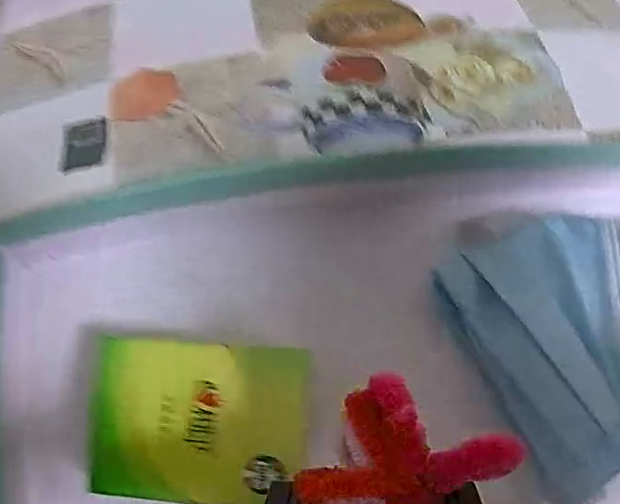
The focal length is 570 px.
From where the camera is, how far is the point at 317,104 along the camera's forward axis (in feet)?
0.76

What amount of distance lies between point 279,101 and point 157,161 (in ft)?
0.18

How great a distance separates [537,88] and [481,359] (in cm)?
13.5

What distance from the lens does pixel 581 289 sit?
17.1 cm

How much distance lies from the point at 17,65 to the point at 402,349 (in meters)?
0.23

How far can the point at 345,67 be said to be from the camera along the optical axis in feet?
0.79

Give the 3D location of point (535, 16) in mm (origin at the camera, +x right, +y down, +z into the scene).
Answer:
(112, -127, 263)

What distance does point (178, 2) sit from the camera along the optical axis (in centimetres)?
26.2

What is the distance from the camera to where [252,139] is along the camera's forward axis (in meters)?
0.23

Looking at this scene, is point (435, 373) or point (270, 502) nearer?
point (270, 502)

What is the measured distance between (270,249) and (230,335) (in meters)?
0.03

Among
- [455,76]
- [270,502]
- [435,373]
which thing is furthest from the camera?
[455,76]

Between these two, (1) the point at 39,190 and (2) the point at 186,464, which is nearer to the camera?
(2) the point at 186,464

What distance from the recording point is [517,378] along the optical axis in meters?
0.16

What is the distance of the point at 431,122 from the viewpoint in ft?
0.75

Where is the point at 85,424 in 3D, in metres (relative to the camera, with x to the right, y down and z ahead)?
(-0.076, 0.055, 0.174)

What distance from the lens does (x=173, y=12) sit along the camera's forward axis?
0.26 m

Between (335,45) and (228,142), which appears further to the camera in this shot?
(335,45)

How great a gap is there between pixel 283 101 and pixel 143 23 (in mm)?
90

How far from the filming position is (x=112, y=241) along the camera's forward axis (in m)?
0.20

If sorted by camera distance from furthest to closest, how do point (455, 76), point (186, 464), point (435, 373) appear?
point (455, 76) → point (435, 373) → point (186, 464)

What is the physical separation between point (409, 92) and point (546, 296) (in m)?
0.11

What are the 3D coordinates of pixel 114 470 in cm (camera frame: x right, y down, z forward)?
(-5.7, 6.0, 14.6)
